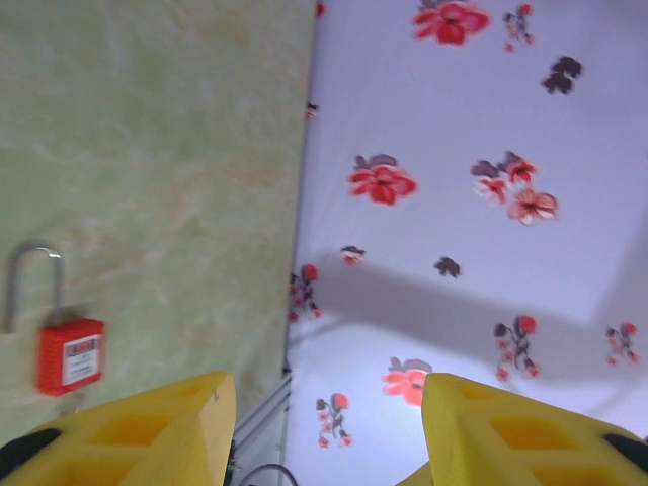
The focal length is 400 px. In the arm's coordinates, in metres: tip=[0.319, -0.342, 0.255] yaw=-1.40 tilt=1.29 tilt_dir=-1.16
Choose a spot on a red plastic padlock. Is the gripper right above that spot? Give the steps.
Red plastic padlock: at (71, 346)
Going straight down, the gripper lands: left of the image
Error right in the image ≈ 0.101 m
Error up in the image ≈ -0.091 m
Image right, in the arm's axes = (cos(yaw), sin(yaw)) = (cos(-1.40), sin(-1.40)) = (0.170, -0.985)
Image up, in the arm's axes = (-sin(yaw), cos(yaw)) = (0.985, 0.170)
Move = error right × image right + error up × image up = 0.101 × (0.170, -0.985) + (-0.091) × (0.985, 0.170) = (-0.072, -0.115) m
New position = tip + move = (0.319, -0.342) + (-0.072, -0.115) = (0.247, -0.457) m
Distance to move = √((-0.072)² + (-0.115)²) = 0.136 m
Lined up (within 0.02 m)? 0.136 ≥ 0.02, so no
